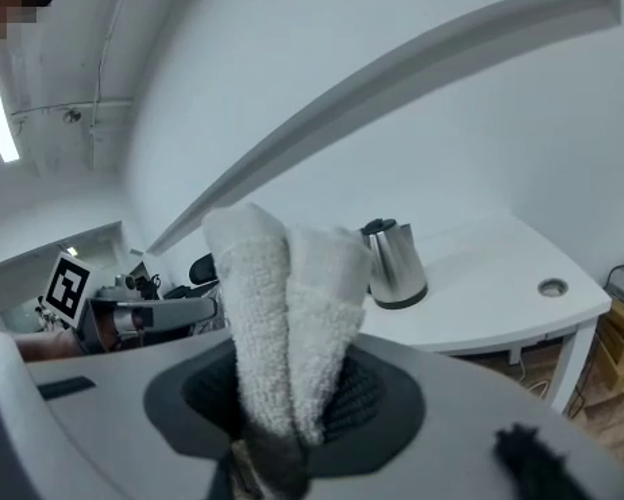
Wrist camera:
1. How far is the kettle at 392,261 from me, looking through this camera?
Approximately 481 mm
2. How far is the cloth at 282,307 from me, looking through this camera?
Approximately 80 mm
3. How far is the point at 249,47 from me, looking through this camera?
Approximately 663 mm
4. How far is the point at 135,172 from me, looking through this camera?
Approximately 1897 mm
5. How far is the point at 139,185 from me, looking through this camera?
Approximately 1942 mm
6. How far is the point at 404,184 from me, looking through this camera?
Approximately 787 mm
